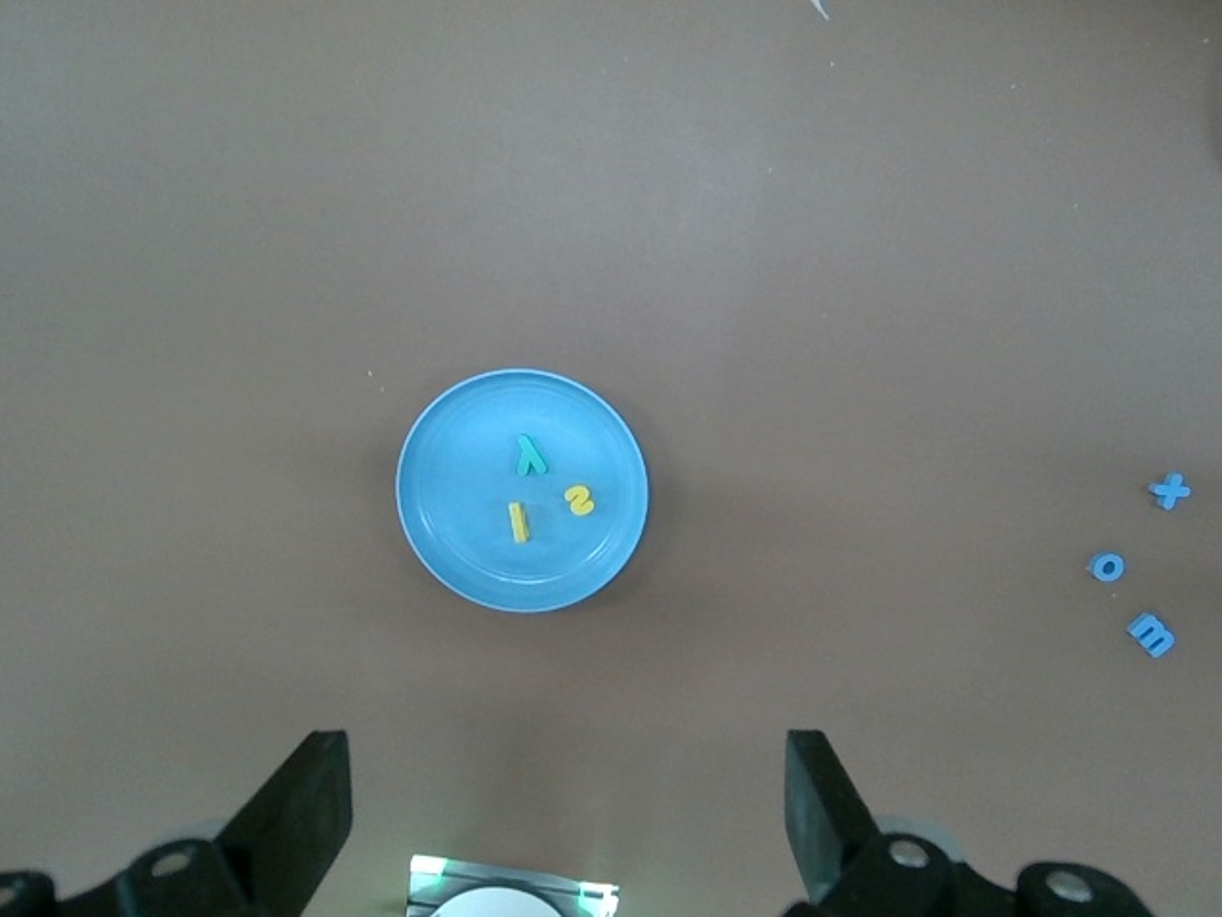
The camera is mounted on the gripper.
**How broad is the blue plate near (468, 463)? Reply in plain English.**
19.8 cm or so.

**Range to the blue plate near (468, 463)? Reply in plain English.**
Approximately 59.8 cm.

